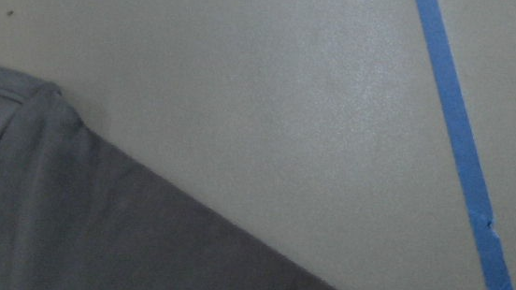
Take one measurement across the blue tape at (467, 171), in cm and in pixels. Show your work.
Real size: about 1.0 cm
Edges: (458, 174), (481, 168)
Apparent size = sqrt((481 - 458)^2 + (174 - 168)^2) = 24 px
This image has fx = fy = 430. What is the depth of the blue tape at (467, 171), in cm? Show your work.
Distance = focal length * real size / apparent size = 430 * 1.0 / 24 = 17.9 cm
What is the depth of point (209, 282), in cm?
18.4
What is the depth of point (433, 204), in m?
0.185
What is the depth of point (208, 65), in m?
0.213
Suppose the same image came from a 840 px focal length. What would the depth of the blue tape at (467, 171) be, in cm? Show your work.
Distance = focal length * real size / apparent size = 840 * 1.0 / 24 = 35.0 cm
